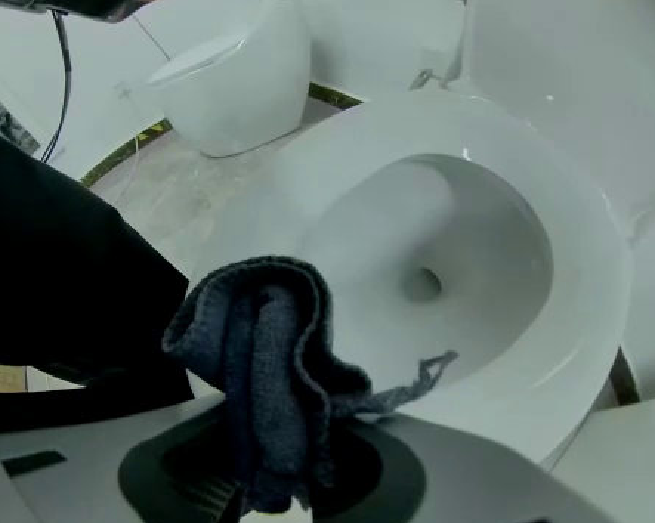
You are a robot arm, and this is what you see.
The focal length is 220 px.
Is the distance from the camera to pixel x=371, y=169 smaller than the distance from the camera to the bunched cloth at x=268, y=346? Yes or no? -> No
From this vantage point, how far off is pixel x=445, y=250, in m? -> Around 0.405 m
What is the depth value of pixel x=414, y=274, in m? -> Around 0.465 m
Tell me if pixel x=302, y=124 is farther away than pixel x=268, y=420. Yes or no? -> Yes
Give the depth of pixel x=247, y=448 relative to the camera. Give it in m. -> Around 0.066 m
What depth would a depth sensor at the camera report for pixel x=274, y=245, in m? -> Around 0.190 m
Estimate the true distance between the bunched cloth at x=268, y=346 and pixel x=274, y=245. Give it in m. -> Around 0.126 m
What is the Euclidean distance between pixel x=302, y=124 and pixel x=247, y=448, in m? -> Around 1.206 m
